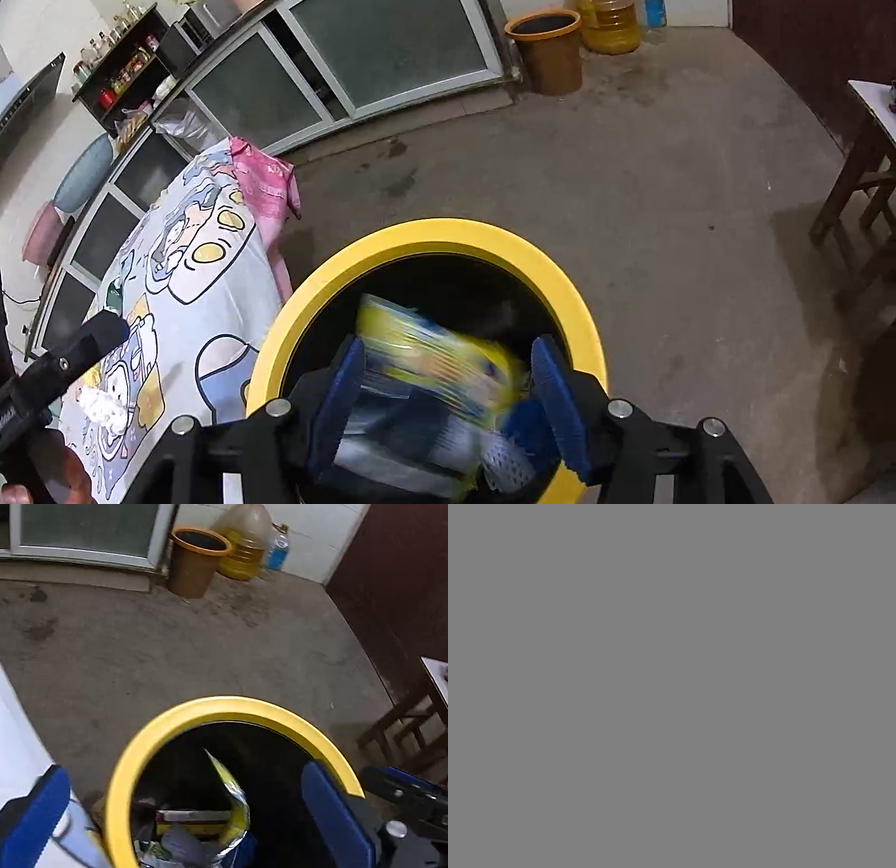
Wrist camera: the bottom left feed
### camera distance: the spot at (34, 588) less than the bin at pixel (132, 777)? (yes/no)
no

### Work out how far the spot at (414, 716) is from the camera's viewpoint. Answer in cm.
about 106.4cm

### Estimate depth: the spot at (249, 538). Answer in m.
about 1.438m

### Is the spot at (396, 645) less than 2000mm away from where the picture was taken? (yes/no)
yes

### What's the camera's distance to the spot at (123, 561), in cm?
about 106.4cm

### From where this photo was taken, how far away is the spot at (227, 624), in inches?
about 50.2in

